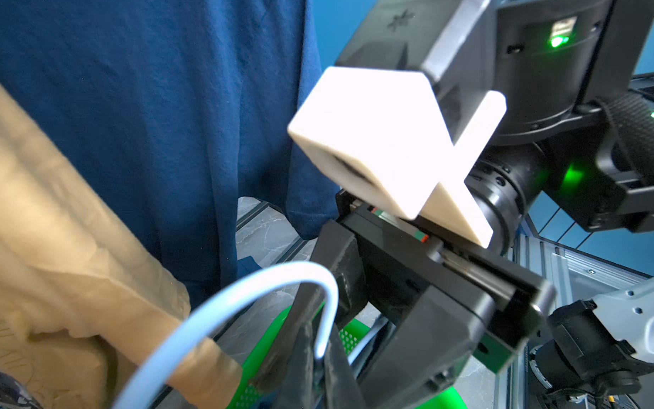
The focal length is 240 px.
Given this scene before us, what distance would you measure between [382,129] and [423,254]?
0.074 m

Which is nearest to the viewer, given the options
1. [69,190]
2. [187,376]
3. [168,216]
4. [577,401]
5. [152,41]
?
[69,190]

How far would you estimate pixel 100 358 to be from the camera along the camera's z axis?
0.632 ft

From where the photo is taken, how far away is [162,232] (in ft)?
0.978

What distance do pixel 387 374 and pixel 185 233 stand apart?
0.968ft

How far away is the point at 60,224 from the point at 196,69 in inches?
6.12

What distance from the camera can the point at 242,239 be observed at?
57.3 cm

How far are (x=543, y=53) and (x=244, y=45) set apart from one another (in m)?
0.184

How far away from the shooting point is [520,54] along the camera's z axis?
0.323 feet

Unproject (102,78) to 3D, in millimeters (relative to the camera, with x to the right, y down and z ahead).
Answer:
(-199, -105, 202)

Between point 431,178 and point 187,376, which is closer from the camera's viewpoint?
point 431,178

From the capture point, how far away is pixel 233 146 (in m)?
0.223

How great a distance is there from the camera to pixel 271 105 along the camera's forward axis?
20.8 centimetres

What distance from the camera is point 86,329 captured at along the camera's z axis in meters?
0.138

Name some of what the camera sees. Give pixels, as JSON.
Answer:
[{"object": "pale blue hanger hook", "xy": [243, 296]}]

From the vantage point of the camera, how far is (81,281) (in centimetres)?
8.5

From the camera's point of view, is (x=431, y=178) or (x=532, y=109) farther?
(x=532, y=109)

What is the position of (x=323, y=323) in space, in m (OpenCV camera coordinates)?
(-0.001, 0.036, 0.078)
